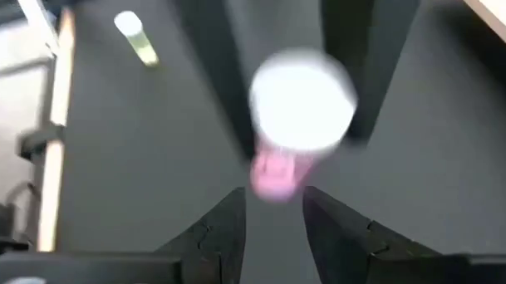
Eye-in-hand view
Toward which side of the picture must the white cap @ (x=127, y=22) be pushed to come into line with the gripper? right
Which way does the pink bottle have to go in the picture to reach the white cap @ (x=127, y=22)? Up or down? up
The pink bottle stays where it is. Does the white cap @ (x=127, y=22) need to be moved left or right to reach it? right
Along the camera's depth axis, is the white cap @ (x=127, y=22) farther or closer than the pink bottle? farther
